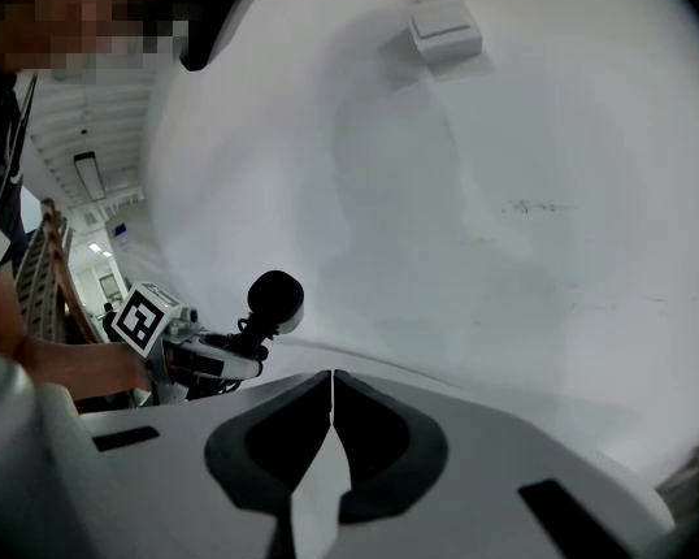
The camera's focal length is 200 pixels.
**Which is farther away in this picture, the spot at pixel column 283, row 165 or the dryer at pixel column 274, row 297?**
spot at pixel column 283, row 165

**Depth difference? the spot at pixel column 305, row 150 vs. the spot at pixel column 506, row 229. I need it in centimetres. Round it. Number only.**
12

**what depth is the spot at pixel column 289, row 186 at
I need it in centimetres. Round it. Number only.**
42

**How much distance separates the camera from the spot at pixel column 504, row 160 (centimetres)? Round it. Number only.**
20

